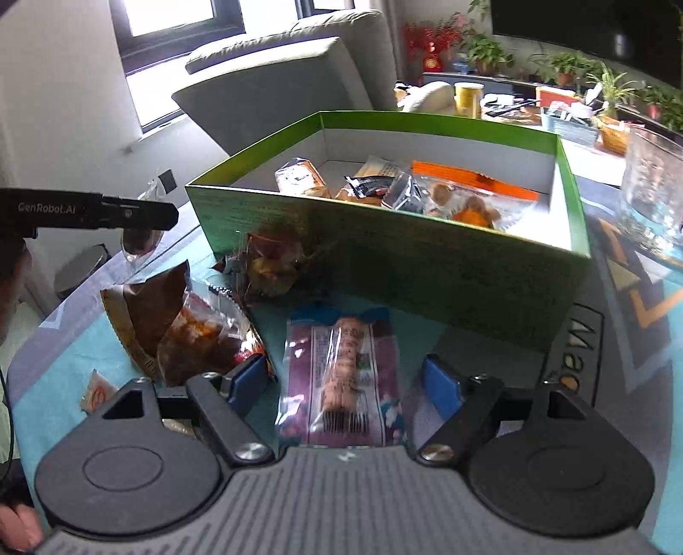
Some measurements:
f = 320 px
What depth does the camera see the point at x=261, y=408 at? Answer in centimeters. around 15.5 centimeters
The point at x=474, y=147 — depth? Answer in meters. around 0.287 meters
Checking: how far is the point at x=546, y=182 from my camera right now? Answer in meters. around 0.266 meters
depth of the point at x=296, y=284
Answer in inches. around 7.3 inches
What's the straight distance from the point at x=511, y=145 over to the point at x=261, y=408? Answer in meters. around 0.312 meters
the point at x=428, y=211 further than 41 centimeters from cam no
